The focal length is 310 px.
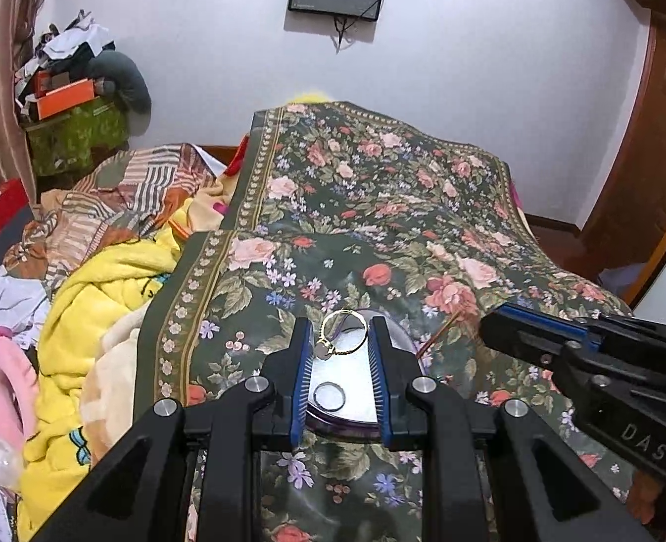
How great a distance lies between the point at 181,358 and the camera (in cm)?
21.1

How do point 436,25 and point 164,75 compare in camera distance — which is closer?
point 436,25

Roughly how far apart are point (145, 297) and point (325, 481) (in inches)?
11.66

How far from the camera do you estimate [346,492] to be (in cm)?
15.8

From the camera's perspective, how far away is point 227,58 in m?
1.112

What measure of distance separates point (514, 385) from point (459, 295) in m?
0.110

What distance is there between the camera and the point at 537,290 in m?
0.308

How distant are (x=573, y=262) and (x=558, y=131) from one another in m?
0.893

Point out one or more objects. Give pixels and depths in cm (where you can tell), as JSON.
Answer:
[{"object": "gold ring", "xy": [344, 340]}, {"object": "wooden door", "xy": [663, 139]}, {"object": "heart-shaped box", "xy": [346, 397], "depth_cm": 19.5}]

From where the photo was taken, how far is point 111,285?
0.306 meters

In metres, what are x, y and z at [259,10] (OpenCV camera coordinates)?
(-0.347, -1.160, 0.965)

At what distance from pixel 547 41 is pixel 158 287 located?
2.008 metres

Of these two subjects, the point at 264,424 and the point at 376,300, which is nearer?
the point at 264,424

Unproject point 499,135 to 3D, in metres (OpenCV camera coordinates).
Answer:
(0.945, -0.758, 1.420)

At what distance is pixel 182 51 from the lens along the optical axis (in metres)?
1.047

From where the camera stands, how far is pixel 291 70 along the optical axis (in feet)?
3.902

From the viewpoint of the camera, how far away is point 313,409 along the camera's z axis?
18.1 centimetres

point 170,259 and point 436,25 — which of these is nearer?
point 170,259
